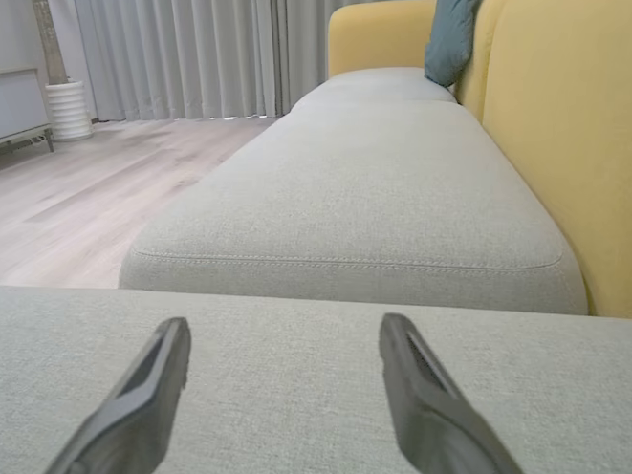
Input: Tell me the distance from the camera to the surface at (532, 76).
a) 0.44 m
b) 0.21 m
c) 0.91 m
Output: c)
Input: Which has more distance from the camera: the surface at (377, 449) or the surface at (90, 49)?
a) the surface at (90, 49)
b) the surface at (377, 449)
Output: a)
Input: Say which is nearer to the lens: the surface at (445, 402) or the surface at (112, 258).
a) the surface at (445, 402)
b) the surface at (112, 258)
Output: a)
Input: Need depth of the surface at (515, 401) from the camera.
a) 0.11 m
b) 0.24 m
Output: b)
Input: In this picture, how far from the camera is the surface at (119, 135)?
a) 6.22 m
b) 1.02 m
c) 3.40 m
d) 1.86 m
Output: c)
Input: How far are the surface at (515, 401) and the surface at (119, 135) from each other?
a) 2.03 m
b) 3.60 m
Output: b)
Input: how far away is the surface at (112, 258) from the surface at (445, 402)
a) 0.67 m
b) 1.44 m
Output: b)
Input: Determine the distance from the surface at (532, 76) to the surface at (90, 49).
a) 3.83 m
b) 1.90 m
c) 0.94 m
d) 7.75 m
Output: a)
